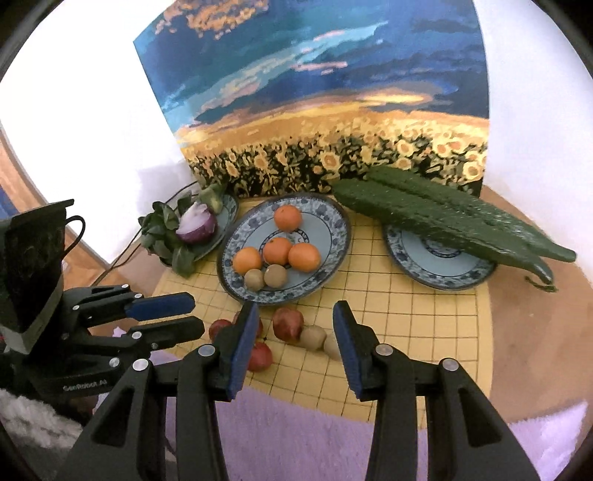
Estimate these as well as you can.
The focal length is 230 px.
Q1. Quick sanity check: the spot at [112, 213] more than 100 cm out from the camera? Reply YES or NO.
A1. NO.

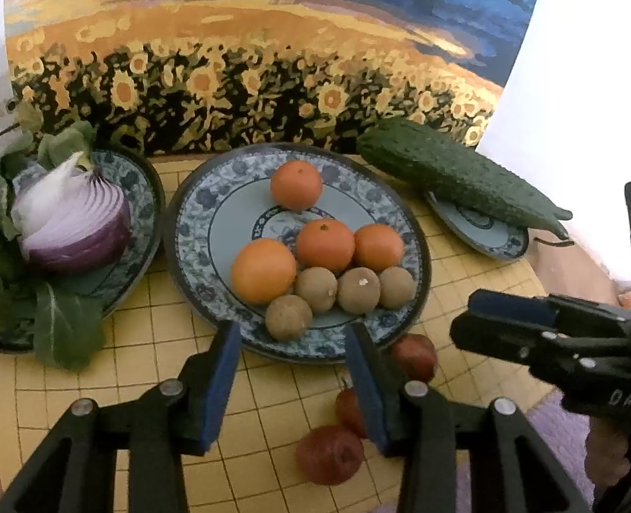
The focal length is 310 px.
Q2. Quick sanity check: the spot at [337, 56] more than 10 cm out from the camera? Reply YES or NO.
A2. YES.

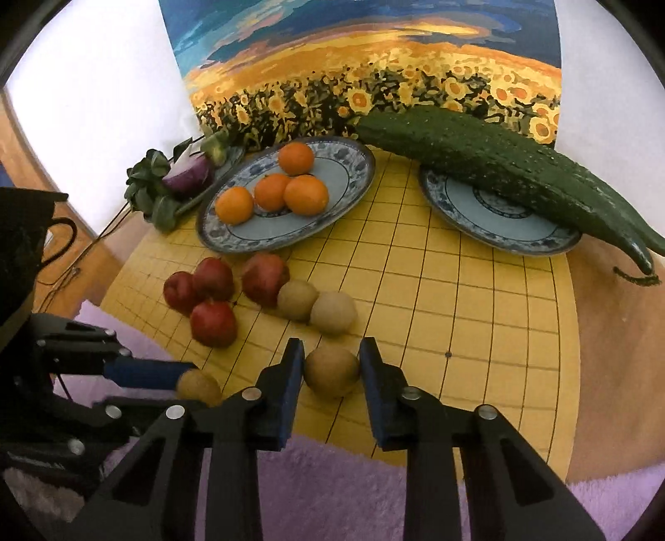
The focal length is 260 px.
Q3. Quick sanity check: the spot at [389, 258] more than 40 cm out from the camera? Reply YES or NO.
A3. NO.

